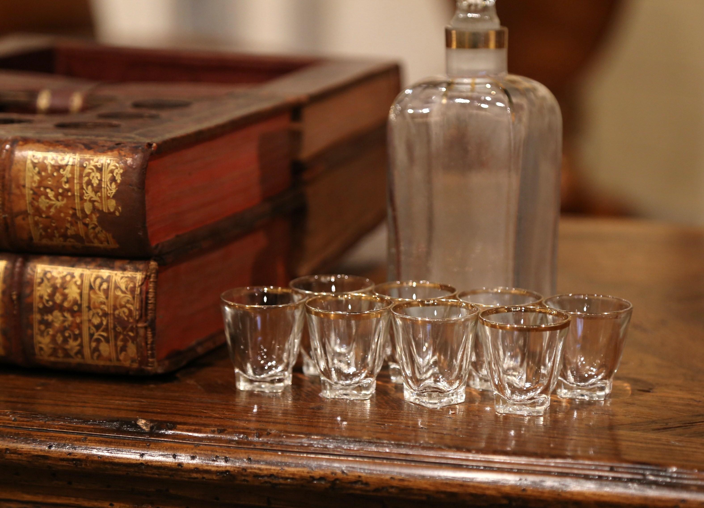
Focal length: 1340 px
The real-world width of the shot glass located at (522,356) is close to 3.6 centimeters.
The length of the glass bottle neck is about 3.2 centimeters.
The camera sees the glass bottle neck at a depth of 71.9 centimeters.
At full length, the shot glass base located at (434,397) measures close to 2.9 centimeters.
